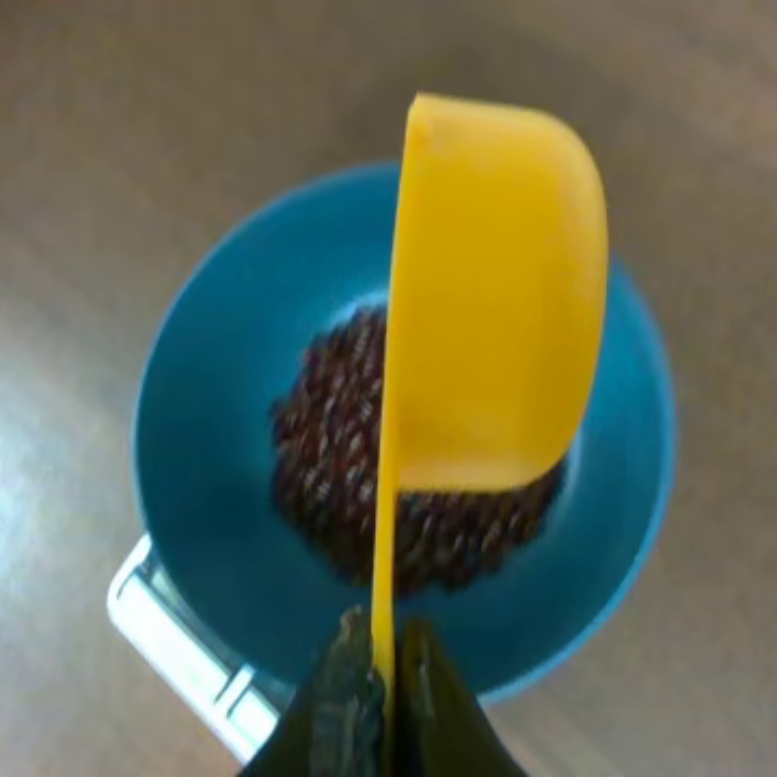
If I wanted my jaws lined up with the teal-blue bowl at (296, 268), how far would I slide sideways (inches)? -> left by 1.5 inches
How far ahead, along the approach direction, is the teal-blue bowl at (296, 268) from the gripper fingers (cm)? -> approx. 18.7 centimetres
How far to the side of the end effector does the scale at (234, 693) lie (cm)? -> left by 6.9 centimetres
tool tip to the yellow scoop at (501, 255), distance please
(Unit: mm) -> approx. 57 millimetres
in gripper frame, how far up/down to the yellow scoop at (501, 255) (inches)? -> up by 1.8 inches
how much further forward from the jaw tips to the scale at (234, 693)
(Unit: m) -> approx. 0.143 metres
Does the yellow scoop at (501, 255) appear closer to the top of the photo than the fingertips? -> yes
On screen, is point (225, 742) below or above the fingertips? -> below
